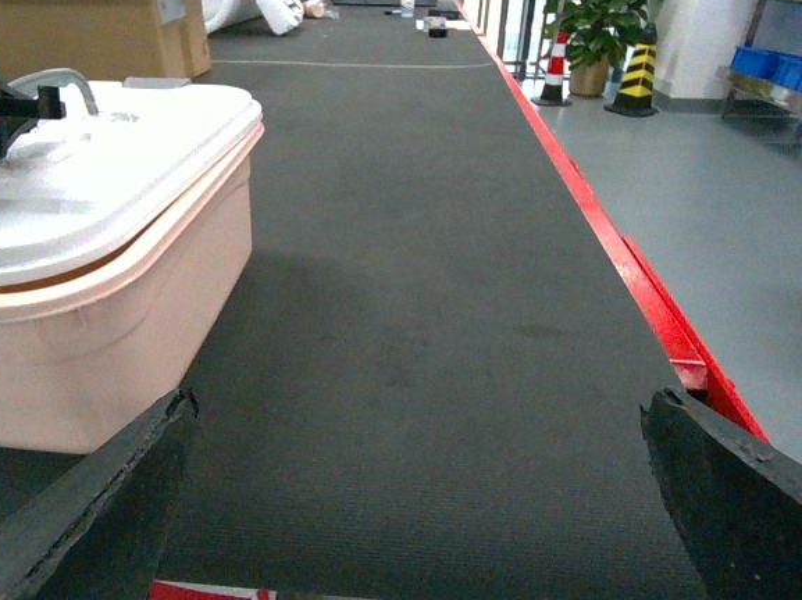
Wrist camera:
Question: Tell me how much farther the gripper must advance to line up with the white lid near 81,184. In cm, please.
Answer: 23.4

Question: How far do the fingertips need to slide left or right to match up with the white lid near 81,184? In cm, please. Count right as positive.
Answer: -18.1

